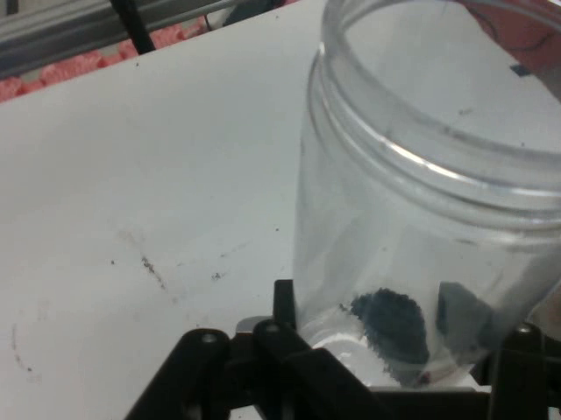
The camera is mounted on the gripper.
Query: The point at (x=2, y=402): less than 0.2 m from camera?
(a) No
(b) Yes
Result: a
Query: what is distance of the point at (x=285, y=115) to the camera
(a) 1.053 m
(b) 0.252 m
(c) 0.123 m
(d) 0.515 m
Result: d
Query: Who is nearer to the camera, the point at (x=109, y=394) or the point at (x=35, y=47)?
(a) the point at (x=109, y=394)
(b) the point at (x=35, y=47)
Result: a
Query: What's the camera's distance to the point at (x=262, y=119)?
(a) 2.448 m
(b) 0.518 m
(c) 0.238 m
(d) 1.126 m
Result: b
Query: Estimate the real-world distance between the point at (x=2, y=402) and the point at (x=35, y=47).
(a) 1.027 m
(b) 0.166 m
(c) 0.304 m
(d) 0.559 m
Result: d
